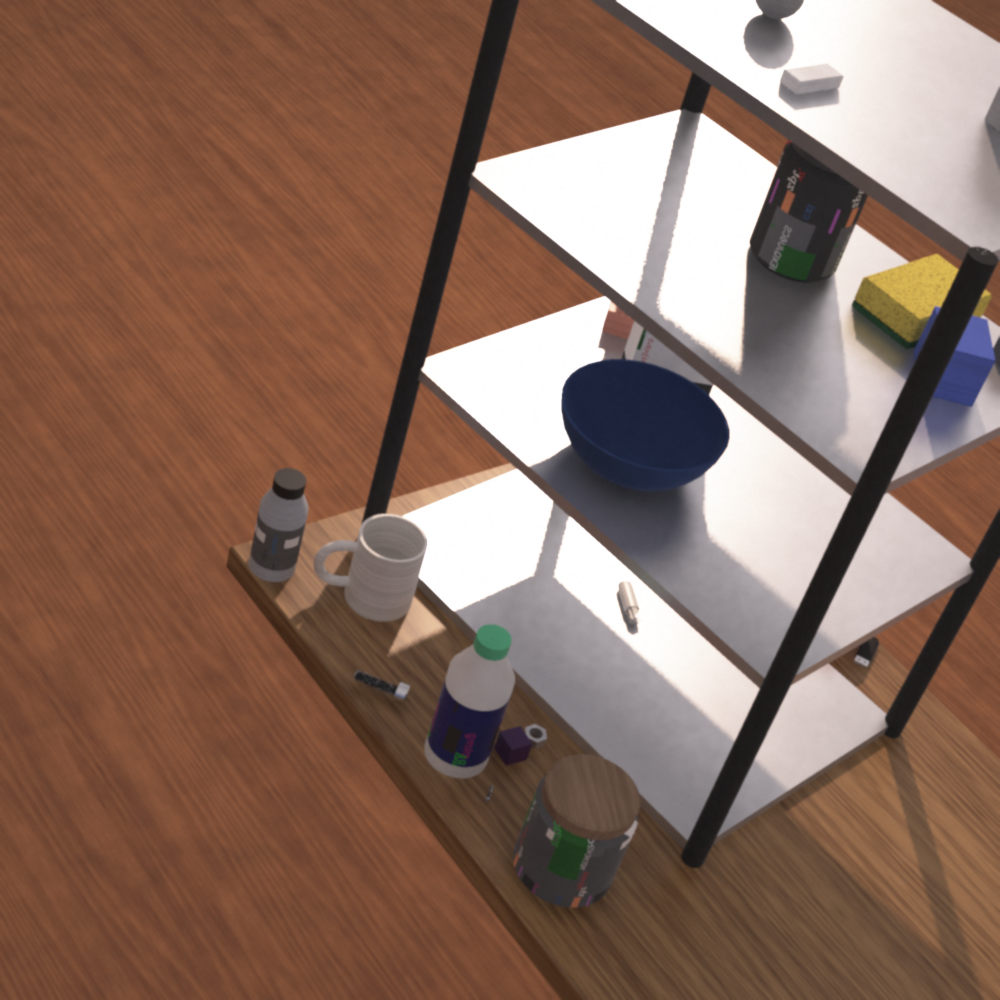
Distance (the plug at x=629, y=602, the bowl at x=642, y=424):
0.21 meters.
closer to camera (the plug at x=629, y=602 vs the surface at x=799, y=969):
The surface at x=799, y=969.
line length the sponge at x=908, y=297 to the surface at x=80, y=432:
1.80 meters.
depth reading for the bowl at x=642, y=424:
1.67 meters.
